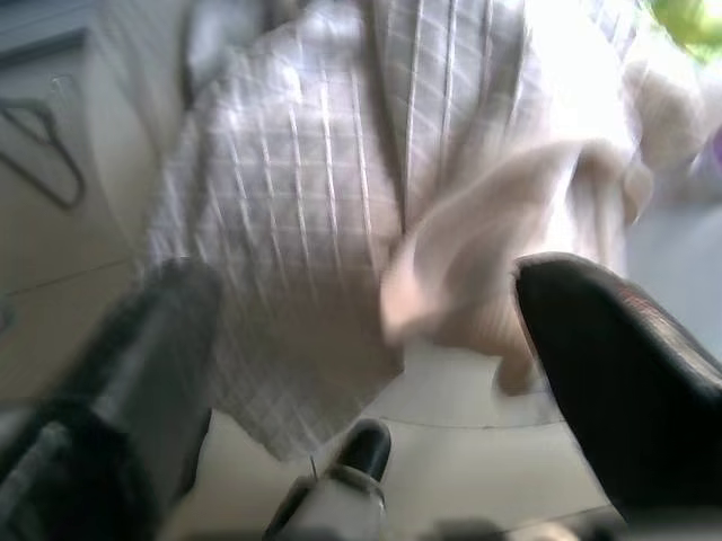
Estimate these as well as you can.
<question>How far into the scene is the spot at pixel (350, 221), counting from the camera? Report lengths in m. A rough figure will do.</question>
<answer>Roughly 0.17 m from the viewpoint.</answer>
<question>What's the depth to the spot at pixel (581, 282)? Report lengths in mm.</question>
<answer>Its depth is about 81 mm.</answer>
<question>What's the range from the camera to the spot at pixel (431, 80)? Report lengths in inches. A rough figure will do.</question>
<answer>I'd estimate 6 in.</answer>
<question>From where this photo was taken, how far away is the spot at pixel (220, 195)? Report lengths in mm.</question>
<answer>Somewhere near 182 mm.</answer>
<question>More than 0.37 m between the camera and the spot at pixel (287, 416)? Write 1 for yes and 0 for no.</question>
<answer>0</answer>
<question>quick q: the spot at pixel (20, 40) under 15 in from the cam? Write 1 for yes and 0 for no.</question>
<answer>0</answer>
